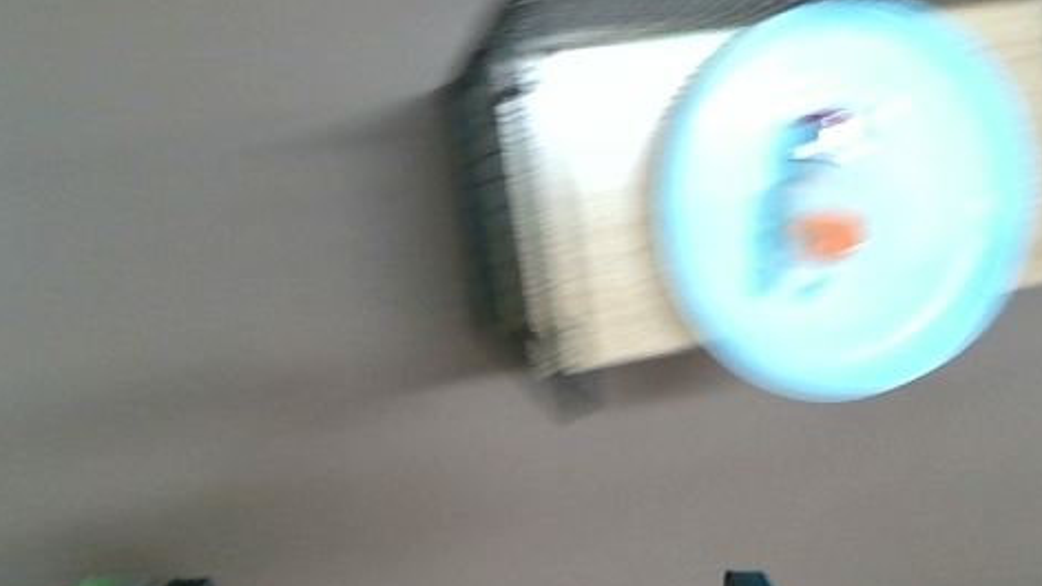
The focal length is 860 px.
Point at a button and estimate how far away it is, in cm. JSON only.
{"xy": [832, 237], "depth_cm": 40.4}
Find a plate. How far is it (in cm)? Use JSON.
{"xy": [919, 284], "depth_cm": 41.7}
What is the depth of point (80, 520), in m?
0.517
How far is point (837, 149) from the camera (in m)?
0.403
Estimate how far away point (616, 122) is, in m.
0.397
